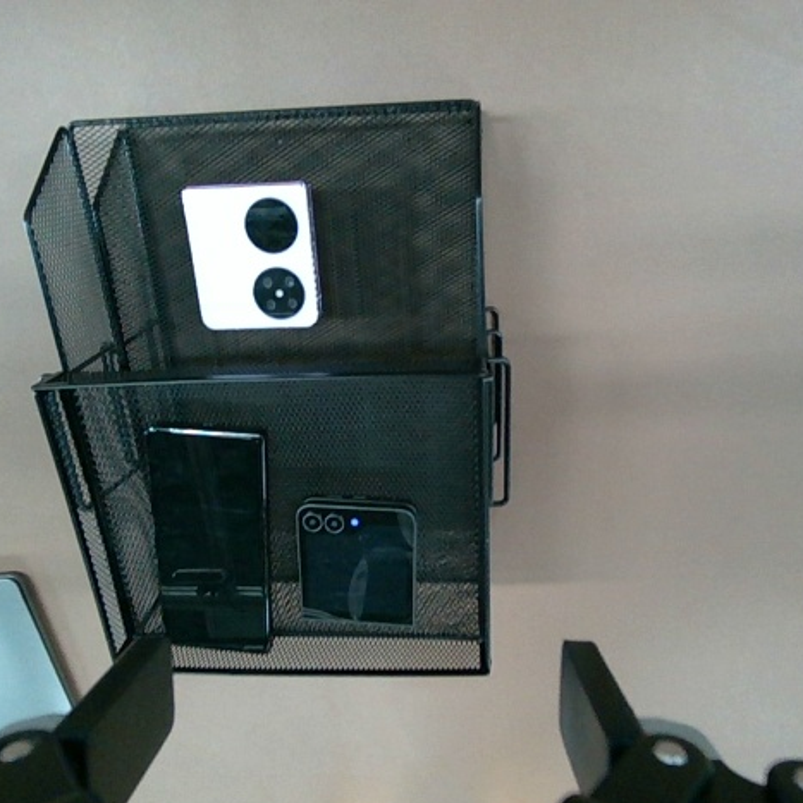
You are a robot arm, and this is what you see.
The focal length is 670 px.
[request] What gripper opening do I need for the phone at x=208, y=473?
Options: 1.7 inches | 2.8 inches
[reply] 2.8 inches
